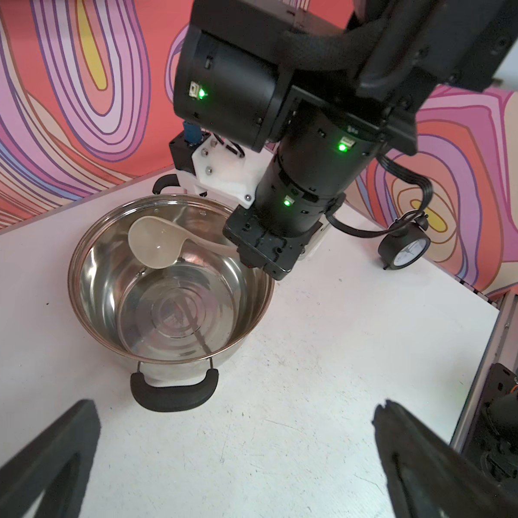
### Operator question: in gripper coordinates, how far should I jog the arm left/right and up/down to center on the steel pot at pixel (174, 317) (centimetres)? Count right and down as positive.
[-10.0, 20.2]

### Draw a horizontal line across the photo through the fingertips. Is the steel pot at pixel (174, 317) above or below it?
above

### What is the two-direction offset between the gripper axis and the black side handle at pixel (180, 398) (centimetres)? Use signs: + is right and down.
[-5.5, 15.0]

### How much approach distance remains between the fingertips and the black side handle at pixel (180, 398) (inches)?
4.9

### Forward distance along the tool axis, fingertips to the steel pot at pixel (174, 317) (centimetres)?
30.3

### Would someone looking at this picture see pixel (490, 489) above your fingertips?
no

